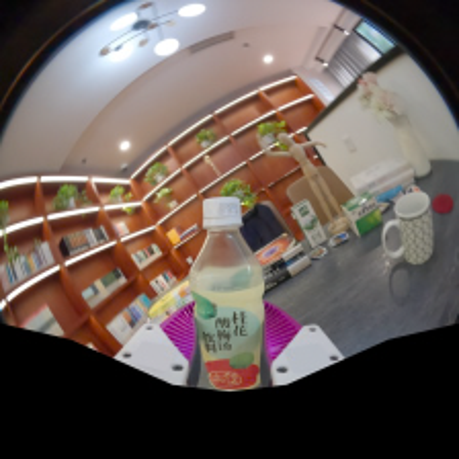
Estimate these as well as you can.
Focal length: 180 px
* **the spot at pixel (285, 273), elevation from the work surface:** 0.7 inches
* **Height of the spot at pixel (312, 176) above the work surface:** 6.8 inches
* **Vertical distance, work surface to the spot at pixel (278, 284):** 0.0 inches
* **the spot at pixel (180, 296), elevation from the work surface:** 3.7 inches
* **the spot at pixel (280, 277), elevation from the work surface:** 0.7 inches
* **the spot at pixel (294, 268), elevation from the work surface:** 0.8 inches
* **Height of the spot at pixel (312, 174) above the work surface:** 7.0 inches
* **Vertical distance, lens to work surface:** 9.2 inches
